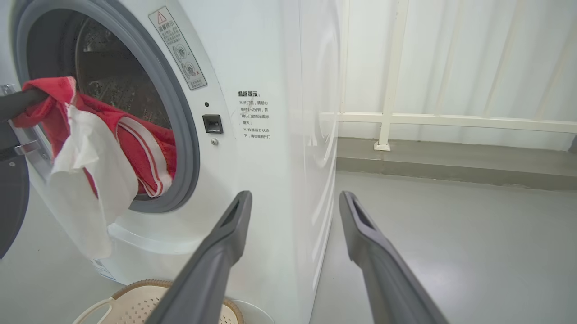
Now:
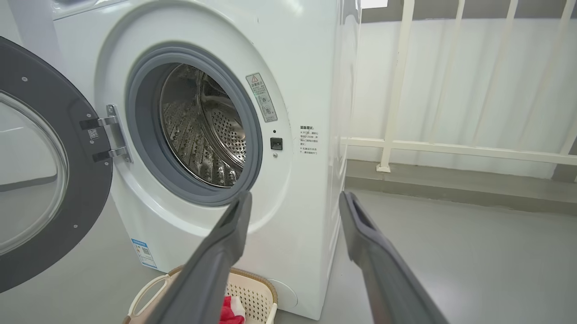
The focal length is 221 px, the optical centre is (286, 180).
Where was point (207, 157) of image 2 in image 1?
hidden
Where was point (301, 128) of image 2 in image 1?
[239, 95]
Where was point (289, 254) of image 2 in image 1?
[255, 273]
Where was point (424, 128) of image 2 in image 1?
[428, 98]
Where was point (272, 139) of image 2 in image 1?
[206, 118]
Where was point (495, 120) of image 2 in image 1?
[510, 85]
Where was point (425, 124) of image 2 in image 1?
[429, 93]
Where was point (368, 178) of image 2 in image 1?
[365, 159]
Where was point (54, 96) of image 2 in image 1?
out of view
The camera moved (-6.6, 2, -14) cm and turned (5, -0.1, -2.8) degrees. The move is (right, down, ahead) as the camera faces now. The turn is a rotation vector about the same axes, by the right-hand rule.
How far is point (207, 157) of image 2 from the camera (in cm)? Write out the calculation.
Same point in image 1: hidden, so can't triangulate
Depth ≈ 84.8 cm
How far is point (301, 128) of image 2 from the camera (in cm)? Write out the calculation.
Same point in image 1: (239, 95)
Lens distortion: small
With the camera's turn undone = (239, 95) rotated by (-5, 0.1, 2.8) degrees = (244, 114)
Parallax in x = 244 − 301 = -57 px
Pixels from centre = 244 − 286 = -42 px
Depth = (focal length × move right − pixels from centre × move ahead) / parallax = (221 × (-6.6) − (-42) × (-14)) / (-57) = (-1458.6 − 588) / (-57) = -2046.6 / (-57) = 35.9 cm
